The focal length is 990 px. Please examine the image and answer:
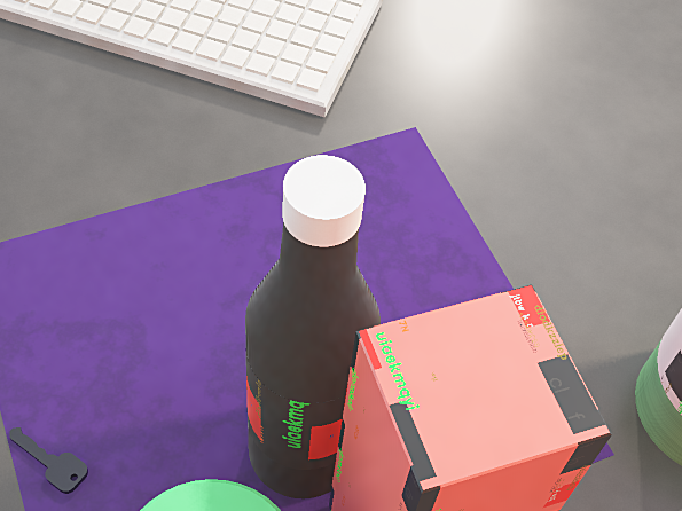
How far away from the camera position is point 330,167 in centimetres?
36.5

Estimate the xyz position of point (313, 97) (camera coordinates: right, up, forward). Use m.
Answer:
(-0.019, 0.109, 0.683)

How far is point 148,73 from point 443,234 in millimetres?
244

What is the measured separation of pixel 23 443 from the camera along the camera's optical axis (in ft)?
1.76

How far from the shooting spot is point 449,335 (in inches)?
14.94

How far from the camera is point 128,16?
71.4 centimetres

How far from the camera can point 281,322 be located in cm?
40.7

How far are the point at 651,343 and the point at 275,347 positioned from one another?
288 mm

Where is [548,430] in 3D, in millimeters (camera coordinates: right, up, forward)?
(75, -63, 359)

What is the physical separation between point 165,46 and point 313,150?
0.443 ft

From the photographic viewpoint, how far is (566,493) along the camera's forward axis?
405 millimetres

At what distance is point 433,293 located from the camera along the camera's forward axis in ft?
2.01

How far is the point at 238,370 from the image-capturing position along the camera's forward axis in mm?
573

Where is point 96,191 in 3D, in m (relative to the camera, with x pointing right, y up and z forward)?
(-0.160, 0.042, 0.642)

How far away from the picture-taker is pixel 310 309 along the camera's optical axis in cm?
39.7

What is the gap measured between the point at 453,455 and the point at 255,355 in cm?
11.4
